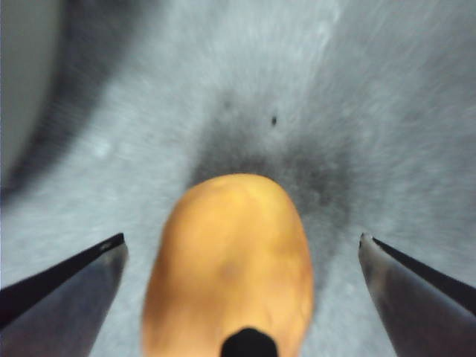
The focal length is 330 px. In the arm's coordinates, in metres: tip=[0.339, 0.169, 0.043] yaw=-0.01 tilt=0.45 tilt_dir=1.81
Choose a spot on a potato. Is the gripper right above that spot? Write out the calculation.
Potato: at (231, 260)
Where the gripper would land: (243, 242)
Error right in the picture ≈ 0.000 m
Error up in the picture ≈ -0.001 m
Picture right, in the arm's axes = (cos(yaw), sin(yaw)) = (cos(-0.01), sin(-0.01)) = (1.000, -0.010)
Picture up, in the arm's axes = (-sin(yaw), cos(yaw)) = (0.010, 1.000)
Move = error right · picture right + error up · picture up = 0.000 · (1.000, -0.010) + (-0.001) · (0.010, 1.000) = (0.000, -0.001) m
Goal = tip + move = (0.339, 0.169) + (0.000, -0.001) = (0.339, 0.168) m
Distance to move = √(0.000² + (-0.001)²) = 0.001 m
Lined up (within 0.02 m)? 0.001 < 0.02, so yes
